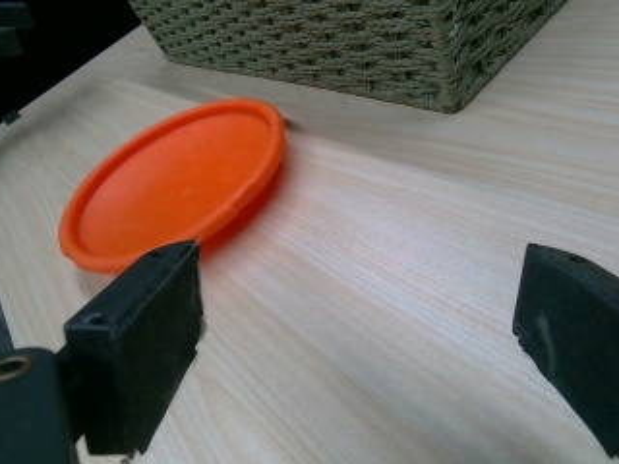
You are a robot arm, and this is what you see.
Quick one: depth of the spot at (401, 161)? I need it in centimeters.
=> 21.3
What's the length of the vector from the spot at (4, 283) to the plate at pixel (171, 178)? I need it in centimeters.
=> 14.1
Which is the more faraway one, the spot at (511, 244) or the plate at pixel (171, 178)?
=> plate at pixel (171, 178)
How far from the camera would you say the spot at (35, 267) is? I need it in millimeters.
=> 292
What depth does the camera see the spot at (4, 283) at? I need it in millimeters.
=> 295
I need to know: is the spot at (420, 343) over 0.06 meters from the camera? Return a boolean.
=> True
